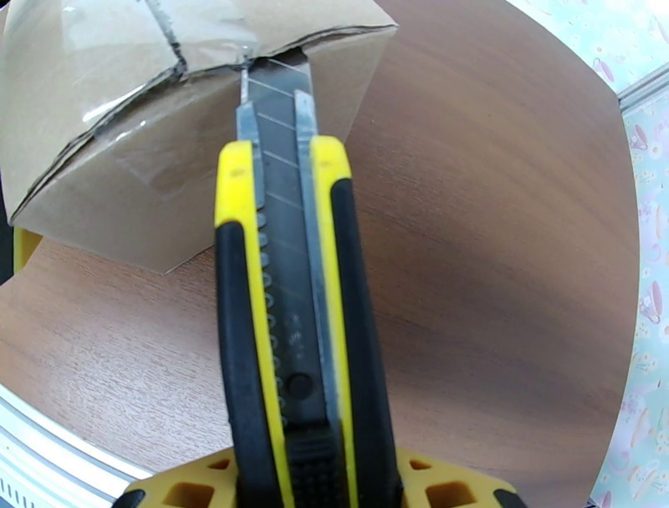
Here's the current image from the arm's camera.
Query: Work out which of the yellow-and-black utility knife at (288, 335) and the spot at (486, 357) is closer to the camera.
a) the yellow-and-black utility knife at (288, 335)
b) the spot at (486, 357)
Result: a) the yellow-and-black utility knife at (288, 335)
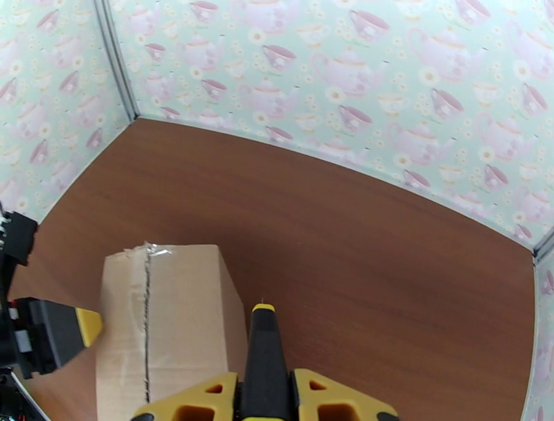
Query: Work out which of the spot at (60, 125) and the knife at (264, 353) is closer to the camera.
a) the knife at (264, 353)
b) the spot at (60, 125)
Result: a) the knife at (264, 353)
